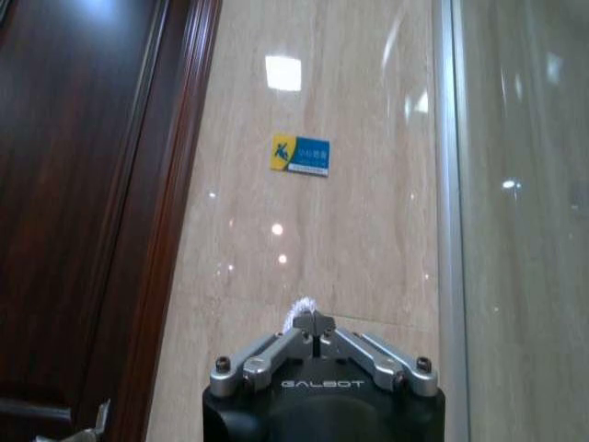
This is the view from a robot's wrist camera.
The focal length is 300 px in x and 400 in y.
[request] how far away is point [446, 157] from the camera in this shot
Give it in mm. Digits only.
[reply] 605
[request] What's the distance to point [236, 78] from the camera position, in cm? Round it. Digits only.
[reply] 67
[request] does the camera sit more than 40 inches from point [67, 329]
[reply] no
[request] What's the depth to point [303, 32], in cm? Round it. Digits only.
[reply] 70
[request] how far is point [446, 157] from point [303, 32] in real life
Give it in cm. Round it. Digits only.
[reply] 39
